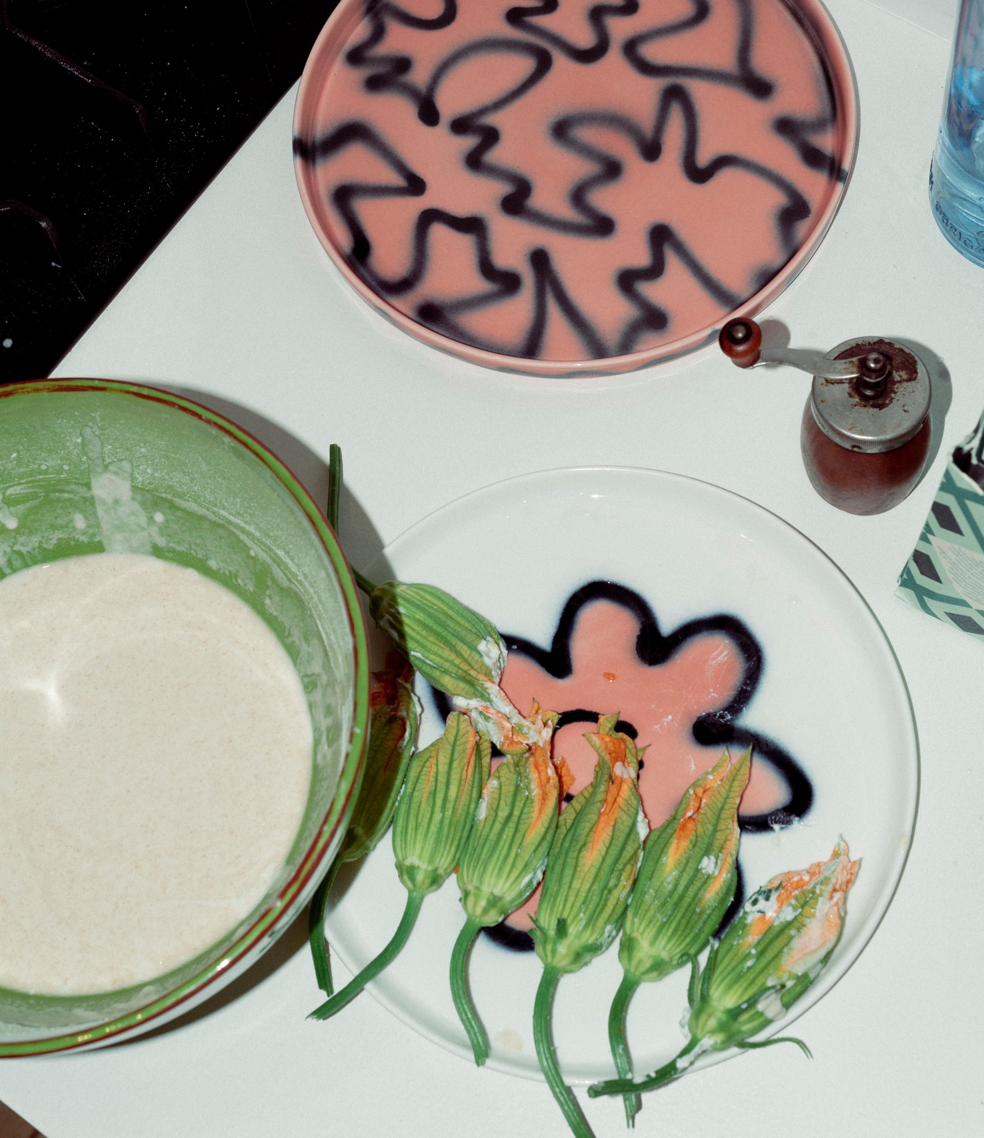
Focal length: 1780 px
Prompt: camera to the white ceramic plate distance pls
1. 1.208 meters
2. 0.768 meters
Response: 2

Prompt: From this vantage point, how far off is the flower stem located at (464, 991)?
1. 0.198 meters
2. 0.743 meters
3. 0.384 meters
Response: 2

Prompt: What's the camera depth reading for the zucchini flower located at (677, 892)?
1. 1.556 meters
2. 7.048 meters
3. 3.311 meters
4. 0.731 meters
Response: 4

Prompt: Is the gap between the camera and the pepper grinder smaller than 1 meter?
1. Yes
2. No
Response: 1

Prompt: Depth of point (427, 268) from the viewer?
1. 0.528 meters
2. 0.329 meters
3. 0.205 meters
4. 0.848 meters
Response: 4

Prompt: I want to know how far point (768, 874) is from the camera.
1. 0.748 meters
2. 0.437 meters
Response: 1

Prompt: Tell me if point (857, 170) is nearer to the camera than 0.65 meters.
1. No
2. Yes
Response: 1

